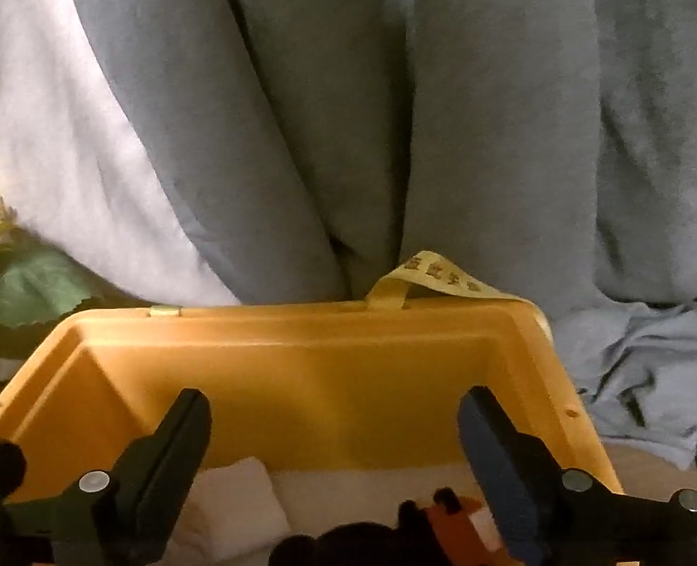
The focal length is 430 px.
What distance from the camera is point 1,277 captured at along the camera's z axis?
251mm

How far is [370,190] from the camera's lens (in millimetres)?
255

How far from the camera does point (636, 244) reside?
278mm

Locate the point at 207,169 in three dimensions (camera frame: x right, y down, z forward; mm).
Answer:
(-82, -67, 238)

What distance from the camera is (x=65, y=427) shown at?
0.690 feet

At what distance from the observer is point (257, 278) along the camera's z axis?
0.948ft

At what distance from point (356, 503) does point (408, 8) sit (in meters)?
0.306

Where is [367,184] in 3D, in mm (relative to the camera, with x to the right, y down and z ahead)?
(11, -58, 253)

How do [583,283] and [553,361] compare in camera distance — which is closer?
[553,361]

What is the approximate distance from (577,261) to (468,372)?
105 mm

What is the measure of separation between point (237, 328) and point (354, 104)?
14.2 cm

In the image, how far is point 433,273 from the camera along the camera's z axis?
0.732 feet

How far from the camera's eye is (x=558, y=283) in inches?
10.39

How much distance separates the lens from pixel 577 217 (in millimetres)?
234

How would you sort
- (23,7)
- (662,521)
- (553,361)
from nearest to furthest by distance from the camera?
(662,521), (553,361), (23,7)

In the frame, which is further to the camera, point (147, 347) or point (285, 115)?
point (147, 347)

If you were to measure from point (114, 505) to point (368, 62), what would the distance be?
0.736 ft

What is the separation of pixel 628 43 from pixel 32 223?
1.484ft

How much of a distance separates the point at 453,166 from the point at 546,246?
78 mm

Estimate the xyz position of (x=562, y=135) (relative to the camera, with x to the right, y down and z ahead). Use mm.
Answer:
(112, -76, 197)

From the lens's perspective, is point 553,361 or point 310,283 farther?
point 310,283

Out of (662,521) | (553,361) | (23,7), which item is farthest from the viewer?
(23,7)

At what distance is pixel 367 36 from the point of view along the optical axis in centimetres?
20.4
